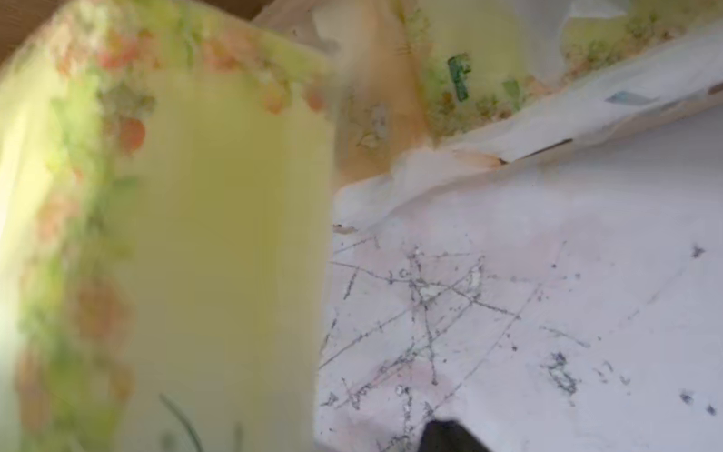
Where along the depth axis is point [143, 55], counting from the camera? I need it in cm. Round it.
8cm.

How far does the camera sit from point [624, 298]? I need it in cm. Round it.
26cm, roughly.

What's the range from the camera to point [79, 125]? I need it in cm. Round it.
Roughly 7cm.

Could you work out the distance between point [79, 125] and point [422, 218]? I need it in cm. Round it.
That's roughly 26cm.

